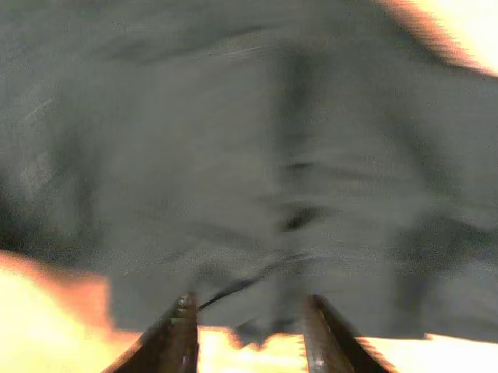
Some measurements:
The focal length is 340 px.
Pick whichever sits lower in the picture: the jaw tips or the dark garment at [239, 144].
The jaw tips.
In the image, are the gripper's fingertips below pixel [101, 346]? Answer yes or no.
No.
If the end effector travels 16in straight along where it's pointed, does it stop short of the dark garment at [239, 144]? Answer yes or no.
No.
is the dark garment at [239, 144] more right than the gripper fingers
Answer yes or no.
No.
